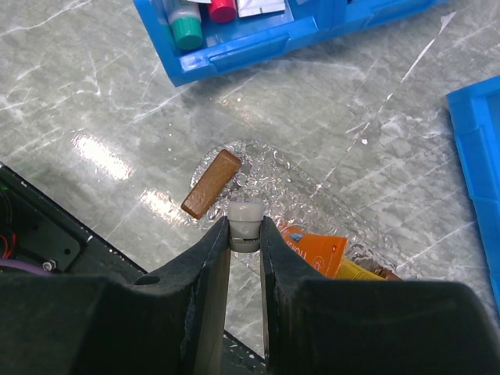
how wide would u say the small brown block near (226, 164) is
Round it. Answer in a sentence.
Measured across, the small brown block near (226, 164) comes to 2 centimeters.
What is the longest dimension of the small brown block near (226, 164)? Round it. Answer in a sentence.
Measured along its longest side, the small brown block near (226, 164) is about 6 centimeters.
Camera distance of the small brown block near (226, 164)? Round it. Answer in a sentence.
Looking through the camera, the small brown block near (226, 164) is about 24 centimeters away.
